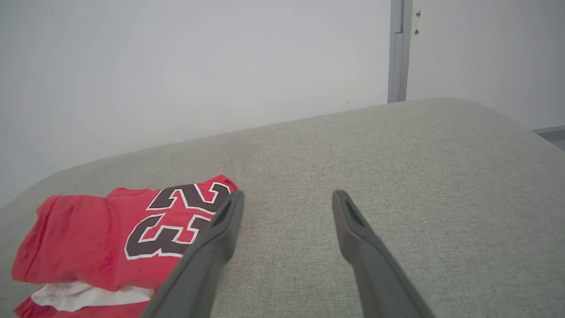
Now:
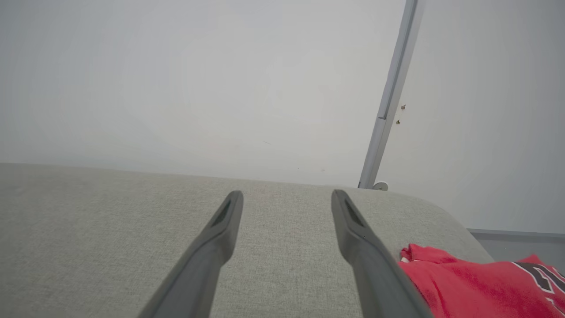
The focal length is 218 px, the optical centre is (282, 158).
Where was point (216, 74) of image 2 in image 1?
[230, 35]
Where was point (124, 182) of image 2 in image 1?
[183, 142]
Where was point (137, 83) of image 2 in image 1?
[168, 65]
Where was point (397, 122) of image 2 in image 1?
[415, 32]
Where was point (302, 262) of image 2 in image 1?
[333, 155]
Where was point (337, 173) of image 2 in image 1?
[364, 101]
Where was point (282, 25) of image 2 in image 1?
out of view
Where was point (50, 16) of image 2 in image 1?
[87, 28]
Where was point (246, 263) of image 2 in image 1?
[287, 164]
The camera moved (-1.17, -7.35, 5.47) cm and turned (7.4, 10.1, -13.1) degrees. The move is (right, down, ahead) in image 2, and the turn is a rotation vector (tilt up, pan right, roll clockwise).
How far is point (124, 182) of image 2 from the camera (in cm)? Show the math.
Same point in image 1: (183, 142)
Lens distortion: small
Without the rotation = (183, 142) rotated by (-7.4, -10.1, 13.1) degrees = (137, 141)
Disparity in y = 141 − 182 = -41 px
Pixels from centre = 141 − 158 = -17 px
Depth = (focal length × move down − pixels from centre × move ahead) ÷ disparity = (218 × (-7.35) − (-17) × 5.47) ÷ (-41) = (-1602.3 − (-92.99)) ÷ (-41) = -1509.31 ÷ (-41) = 36.8 cm
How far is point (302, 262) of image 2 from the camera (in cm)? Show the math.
Same point in image 1: (333, 155)
Lens distortion: small
Without the rotation = (333, 155) rotated by (-7.4, -10.1, 13.1) degrees = (290, 190)
Disparity in y = 190 − 262 = -72 px
Pixels from centre = 190 − 158 = 32 px
Depth = (focal length × move down − pixels from centre × move ahead) ÷ disparity = (218 × (-7.35) − 32 × 5.47) ÷ (-72) = (-1602.3 − 175.04) ÷ (-72) = -1777.34 ÷ (-72) = 24.7 cm
